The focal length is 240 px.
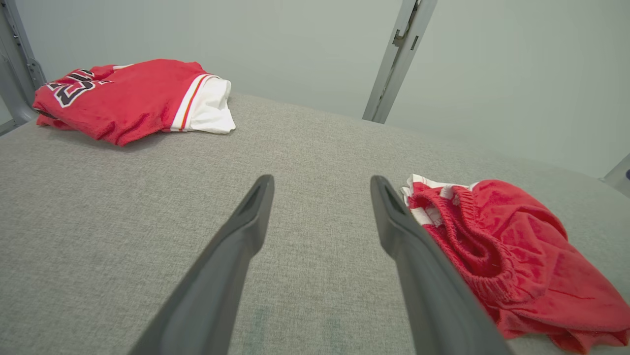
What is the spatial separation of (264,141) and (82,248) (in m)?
0.191

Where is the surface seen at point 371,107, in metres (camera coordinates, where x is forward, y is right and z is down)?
(0.730, 0.172, -0.191)

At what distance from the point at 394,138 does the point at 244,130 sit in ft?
0.783

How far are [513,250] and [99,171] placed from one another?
1.162ft

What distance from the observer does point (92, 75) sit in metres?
0.296

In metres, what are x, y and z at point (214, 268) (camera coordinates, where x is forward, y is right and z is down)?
(0.064, -0.027, 0.027)

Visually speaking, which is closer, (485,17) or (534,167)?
(534,167)

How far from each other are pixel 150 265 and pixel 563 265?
0.305m

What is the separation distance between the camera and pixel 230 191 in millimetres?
222

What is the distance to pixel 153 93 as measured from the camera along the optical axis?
27.2cm

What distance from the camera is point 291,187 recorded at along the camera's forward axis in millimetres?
242

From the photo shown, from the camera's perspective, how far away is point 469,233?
0.199 m

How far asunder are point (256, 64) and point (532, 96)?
82.4 cm

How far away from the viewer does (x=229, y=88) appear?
0.363 metres

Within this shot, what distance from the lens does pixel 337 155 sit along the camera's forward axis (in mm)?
305

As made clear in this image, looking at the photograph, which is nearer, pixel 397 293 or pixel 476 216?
pixel 397 293

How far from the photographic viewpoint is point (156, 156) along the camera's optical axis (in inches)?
9.38

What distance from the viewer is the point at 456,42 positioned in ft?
2.024

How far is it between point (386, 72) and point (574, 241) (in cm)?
54.8

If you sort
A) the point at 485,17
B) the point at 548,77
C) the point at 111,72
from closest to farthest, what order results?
the point at 111,72, the point at 485,17, the point at 548,77

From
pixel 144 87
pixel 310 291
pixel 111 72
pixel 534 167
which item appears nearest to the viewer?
pixel 310 291

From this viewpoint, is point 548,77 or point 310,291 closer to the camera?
point 310,291

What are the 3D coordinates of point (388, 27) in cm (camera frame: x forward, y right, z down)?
(60.2, 18.6, -36.2)
